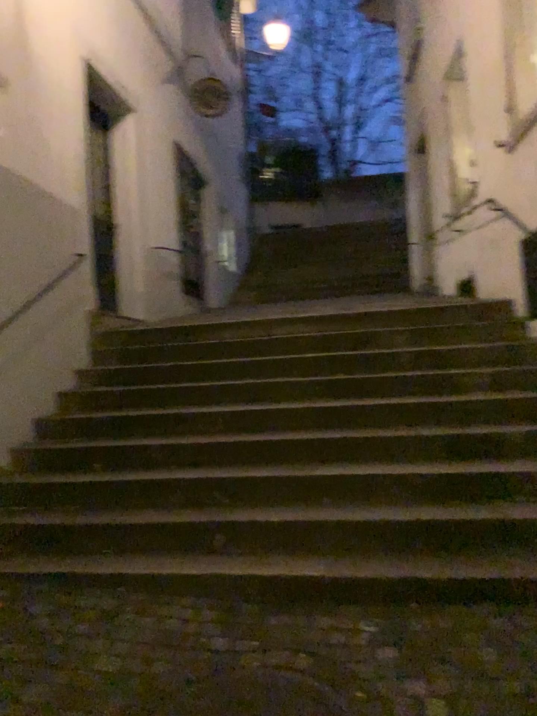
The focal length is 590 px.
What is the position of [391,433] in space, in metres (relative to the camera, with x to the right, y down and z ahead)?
(0.77, 0.51, 3.63)

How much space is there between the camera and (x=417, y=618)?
94.8 inches

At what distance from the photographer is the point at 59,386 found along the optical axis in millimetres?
4430

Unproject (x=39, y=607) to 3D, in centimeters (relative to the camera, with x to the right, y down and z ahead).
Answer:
(-100, 113, 258)

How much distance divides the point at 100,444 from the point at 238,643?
1.95 metres

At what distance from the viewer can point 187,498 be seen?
3422 mm

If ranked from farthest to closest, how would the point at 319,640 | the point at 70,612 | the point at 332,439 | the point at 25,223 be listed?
the point at 25,223 > the point at 332,439 > the point at 70,612 > the point at 319,640

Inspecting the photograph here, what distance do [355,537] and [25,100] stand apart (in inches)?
145

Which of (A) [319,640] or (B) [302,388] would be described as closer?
(A) [319,640]

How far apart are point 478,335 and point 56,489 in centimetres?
312

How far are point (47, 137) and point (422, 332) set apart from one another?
10.7 ft

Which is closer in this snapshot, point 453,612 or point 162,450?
point 453,612

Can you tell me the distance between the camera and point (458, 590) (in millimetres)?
2551

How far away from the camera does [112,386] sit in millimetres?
4602

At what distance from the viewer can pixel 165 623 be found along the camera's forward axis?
247 centimetres

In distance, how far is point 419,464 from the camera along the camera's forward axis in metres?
3.31

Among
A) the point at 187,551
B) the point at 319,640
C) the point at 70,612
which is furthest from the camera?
the point at 187,551

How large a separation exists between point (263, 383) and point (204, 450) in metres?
0.90

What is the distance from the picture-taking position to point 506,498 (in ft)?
9.79

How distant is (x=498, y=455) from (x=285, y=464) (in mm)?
1209

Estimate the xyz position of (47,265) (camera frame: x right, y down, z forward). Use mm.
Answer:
(-1642, -631, 4402)

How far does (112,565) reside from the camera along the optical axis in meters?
2.94

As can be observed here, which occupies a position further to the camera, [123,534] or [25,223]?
[25,223]
